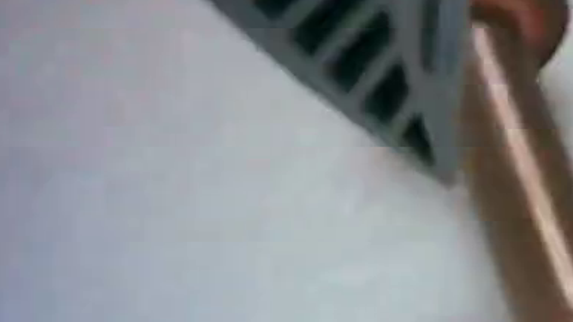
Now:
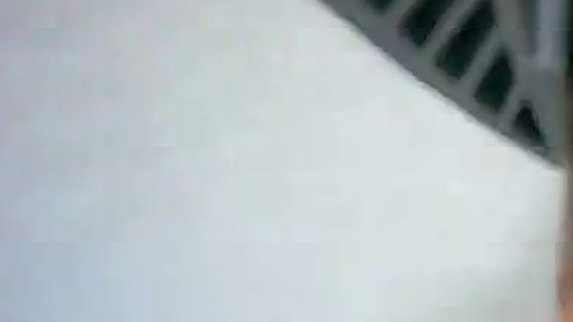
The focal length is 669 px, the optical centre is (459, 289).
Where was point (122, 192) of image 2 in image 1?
[159, 213]
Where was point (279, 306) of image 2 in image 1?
out of view
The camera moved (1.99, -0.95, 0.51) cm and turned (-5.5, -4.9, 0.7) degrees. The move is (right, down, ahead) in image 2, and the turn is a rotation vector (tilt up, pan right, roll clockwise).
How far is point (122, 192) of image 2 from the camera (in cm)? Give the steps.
Same point in image 1: (159, 213)
Lens distortion: small
Corrected for the turn = (159, 213) rotated by (5.5, 4.9, -0.7) degrees = (220, 154)
Parallax in x = 220 - 122 = 98 px
Pixels from centre = 220 - 459 = -239 px
Depth = (focal length * move right - pixels from centre * move ahead) / parallax = (669 * 1.99 - (-239) * 0.51) / 98 = (1331.31 - (-121.89)) / 98 = 1453.2 / 98 = 14.8 cm
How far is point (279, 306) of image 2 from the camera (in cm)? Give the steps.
Same point in image 1: out of view, so can't triangulate
Estimated depth ~ 16.7 cm
